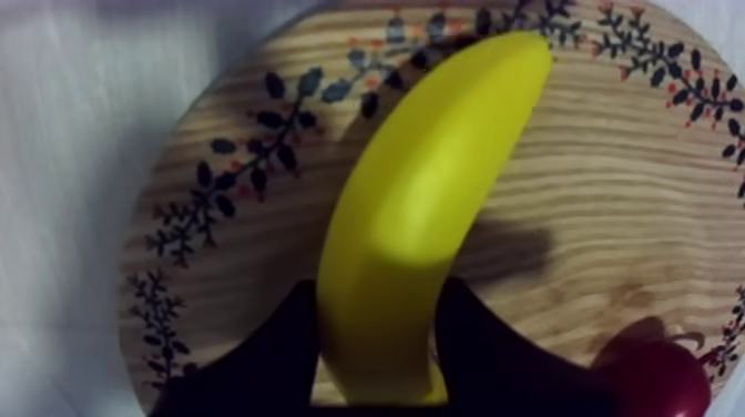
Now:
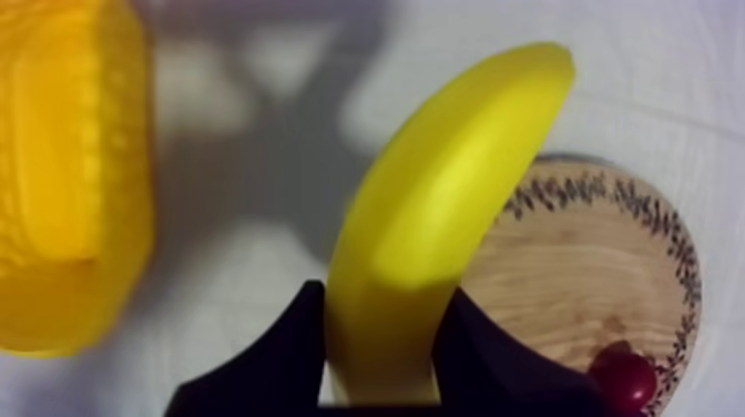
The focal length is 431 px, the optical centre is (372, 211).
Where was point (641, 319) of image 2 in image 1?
[679, 277]
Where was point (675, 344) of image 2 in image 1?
[737, 308]
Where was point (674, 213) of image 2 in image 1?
[728, 75]
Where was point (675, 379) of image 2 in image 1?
[734, 357]
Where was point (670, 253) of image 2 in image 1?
[727, 156]
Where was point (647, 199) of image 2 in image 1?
[675, 44]
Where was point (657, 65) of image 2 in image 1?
out of view
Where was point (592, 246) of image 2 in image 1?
[571, 154]
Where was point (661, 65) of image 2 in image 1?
out of view
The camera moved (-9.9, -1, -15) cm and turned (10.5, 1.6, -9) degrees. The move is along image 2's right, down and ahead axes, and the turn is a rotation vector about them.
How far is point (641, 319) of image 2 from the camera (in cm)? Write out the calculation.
Match in image 1: (679, 277)
Lens distortion: too large to triangulate
Depth ~ 30.5 cm
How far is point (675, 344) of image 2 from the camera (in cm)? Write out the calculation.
Match in image 1: (737, 308)
Lens distortion: too large to triangulate
Depth ~ 30.4 cm
